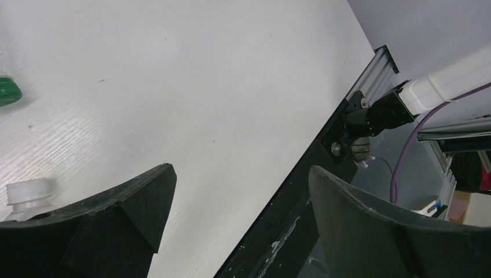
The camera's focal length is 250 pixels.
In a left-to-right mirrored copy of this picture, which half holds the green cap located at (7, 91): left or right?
Right
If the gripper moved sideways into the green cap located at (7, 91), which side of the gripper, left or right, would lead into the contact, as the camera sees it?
Left
